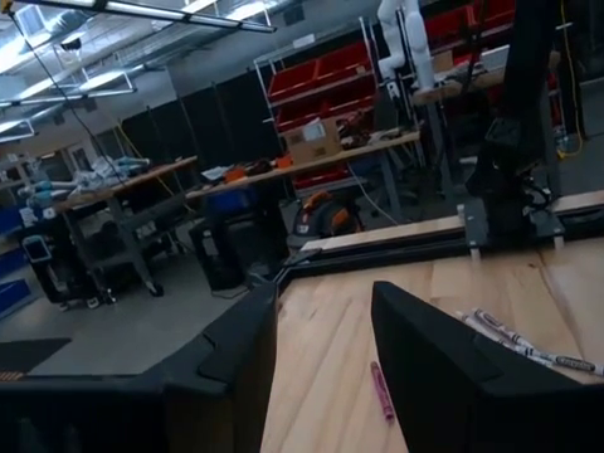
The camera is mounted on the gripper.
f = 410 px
point column 429, row 257 observed depth: 2.1 ft
Euclidean point column 429, row 257–point column 370, row 118: 8.3 ft
nearer the camera, point column 68, row 128 or point column 332, row 68: point column 332, row 68
point column 516, row 128 depth value: 1.7 ft
nearest pick (point column 370, row 118, point column 98, row 264): point column 370, row 118
point column 69, row 351 distance to camera: 9.7 ft
